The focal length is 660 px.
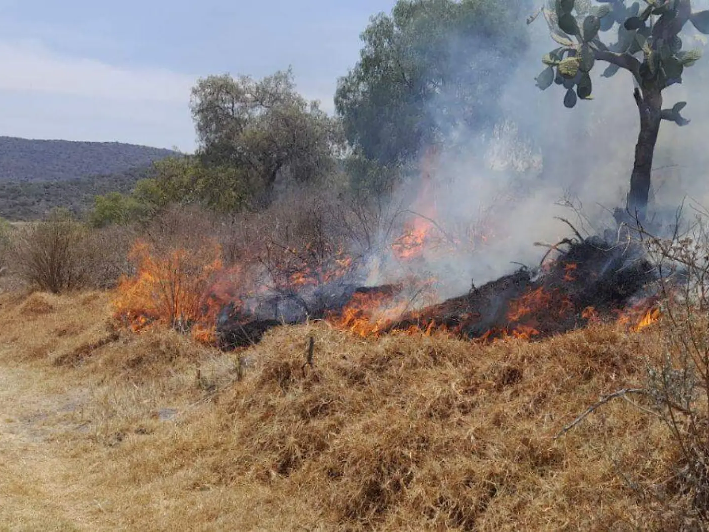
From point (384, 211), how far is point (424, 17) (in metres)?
8.10

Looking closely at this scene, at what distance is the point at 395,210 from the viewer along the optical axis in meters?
15.8

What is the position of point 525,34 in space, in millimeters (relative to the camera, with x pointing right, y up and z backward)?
(4669, 6330, -18181)

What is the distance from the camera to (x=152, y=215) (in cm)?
2201

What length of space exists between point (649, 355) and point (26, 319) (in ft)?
46.7

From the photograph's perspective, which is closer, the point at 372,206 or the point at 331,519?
the point at 331,519

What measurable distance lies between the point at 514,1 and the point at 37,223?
50.4 ft

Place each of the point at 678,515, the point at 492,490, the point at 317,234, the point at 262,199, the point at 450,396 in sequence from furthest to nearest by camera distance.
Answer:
1. the point at 262,199
2. the point at 317,234
3. the point at 450,396
4. the point at 492,490
5. the point at 678,515

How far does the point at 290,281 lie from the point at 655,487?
30.3 ft

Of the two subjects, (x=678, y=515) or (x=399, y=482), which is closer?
(x=678, y=515)

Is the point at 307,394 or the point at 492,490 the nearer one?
the point at 492,490

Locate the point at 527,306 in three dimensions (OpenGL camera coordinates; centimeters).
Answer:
(221, -51, -854)

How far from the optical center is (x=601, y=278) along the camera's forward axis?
28.9 ft

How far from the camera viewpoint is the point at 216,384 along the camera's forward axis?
875 cm

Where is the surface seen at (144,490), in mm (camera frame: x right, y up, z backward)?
(-1949, -2077, -6146)

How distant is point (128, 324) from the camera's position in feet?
41.2

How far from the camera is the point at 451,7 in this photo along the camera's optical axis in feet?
66.5

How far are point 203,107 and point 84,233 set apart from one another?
10468 millimetres

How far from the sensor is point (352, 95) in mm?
23500

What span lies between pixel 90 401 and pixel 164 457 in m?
3.10

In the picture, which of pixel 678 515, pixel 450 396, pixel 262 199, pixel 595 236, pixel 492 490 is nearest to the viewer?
pixel 678 515

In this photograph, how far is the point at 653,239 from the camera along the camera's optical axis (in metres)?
4.44

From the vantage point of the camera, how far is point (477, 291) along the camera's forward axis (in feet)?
31.2
